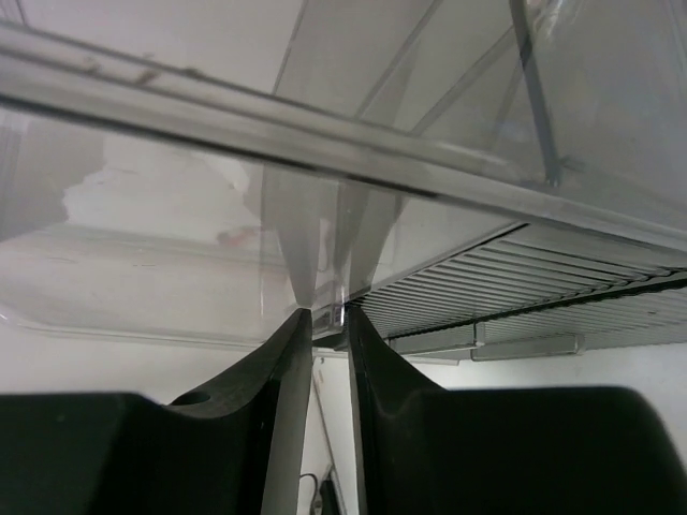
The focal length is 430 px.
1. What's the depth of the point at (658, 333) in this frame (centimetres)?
Roughly 17.0 centimetres.
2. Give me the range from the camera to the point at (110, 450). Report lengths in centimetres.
It's 3.1 centimetres away.
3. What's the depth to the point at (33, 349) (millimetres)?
Around 577 millimetres.
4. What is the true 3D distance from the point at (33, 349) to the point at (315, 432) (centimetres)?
Somewhere around 40.8 centimetres.
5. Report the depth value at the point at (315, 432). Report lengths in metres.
Maybe 0.618 metres.
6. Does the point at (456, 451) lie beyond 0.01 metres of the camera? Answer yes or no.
Yes
